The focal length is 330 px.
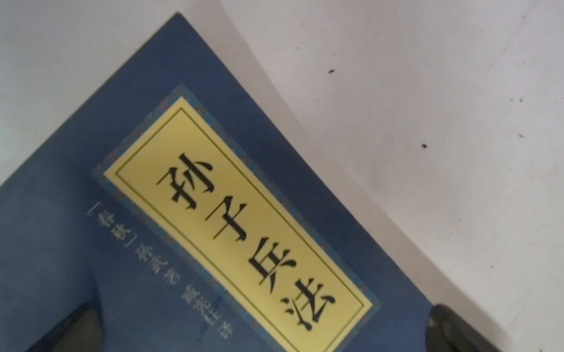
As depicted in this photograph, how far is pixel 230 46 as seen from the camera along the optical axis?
0.103m

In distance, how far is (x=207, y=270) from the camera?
100mm

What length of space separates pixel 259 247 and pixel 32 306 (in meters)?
0.064

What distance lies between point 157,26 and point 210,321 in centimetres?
8.7

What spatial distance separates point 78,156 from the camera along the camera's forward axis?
0.086 metres

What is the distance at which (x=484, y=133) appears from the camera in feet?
0.436

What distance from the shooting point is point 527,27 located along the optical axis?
131 mm

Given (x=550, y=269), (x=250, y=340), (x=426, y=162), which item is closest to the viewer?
(x=250, y=340)

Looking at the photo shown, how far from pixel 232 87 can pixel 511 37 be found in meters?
0.114

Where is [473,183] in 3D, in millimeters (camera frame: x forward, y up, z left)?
(135, -2, -75)

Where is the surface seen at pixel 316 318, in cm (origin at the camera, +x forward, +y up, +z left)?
(11.2, -4.2, -1.0)

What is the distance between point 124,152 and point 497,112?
0.137 m

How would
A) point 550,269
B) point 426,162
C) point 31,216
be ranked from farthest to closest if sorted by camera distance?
point 550,269 → point 426,162 → point 31,216

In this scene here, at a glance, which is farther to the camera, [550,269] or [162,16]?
[550,269]

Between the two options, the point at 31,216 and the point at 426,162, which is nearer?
the point at 31,216

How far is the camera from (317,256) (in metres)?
0.109

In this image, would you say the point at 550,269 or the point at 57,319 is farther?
the point at 550,269

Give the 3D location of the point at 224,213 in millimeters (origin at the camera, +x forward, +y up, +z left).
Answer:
(99, -10, 17)

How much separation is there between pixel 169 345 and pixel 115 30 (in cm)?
9.1

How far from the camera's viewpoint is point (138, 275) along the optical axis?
96mm

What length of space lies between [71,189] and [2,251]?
0.023 metres

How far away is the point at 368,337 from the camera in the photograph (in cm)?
11.7

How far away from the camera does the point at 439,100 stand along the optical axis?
12.6cm
